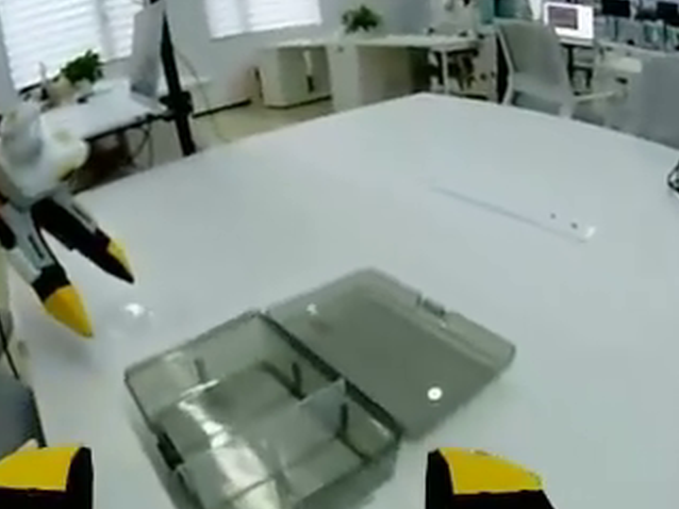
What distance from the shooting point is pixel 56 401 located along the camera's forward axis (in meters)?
0.305

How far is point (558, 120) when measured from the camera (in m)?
0.985

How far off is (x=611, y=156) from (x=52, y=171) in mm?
890

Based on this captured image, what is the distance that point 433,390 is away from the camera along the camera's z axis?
0.282 m

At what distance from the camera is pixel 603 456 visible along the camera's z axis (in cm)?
24.2

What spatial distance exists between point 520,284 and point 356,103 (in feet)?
11.999

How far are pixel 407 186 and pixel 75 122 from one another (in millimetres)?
799

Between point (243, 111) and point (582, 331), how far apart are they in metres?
4.893

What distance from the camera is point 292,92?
4658 millimetres

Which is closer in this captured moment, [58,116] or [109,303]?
[109,303]

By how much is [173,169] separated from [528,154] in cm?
67.1

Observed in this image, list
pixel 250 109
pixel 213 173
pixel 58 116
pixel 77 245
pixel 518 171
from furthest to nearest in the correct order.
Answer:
pixel 250 109
pixel 58 116
pixel 213 173
pixel 518 171
pixel 77 245

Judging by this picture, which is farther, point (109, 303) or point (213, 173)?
point (213, 173)

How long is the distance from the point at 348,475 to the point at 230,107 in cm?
527.8

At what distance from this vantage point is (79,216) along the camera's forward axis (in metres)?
0.381

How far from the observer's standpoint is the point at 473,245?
19.29 inches

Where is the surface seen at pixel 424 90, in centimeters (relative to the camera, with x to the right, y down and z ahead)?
(87.8, -159.0, 419.7)

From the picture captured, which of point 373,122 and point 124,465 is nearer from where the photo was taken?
point 124,465

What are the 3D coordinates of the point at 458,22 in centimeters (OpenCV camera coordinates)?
(117.2, -209.6, 367.4)

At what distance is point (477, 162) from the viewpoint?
2.383 ft

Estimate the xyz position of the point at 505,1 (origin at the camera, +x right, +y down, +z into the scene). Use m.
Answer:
(1.388, -1.948, 2.989)

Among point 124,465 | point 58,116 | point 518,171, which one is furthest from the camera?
point 58,116

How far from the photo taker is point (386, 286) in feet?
1.257
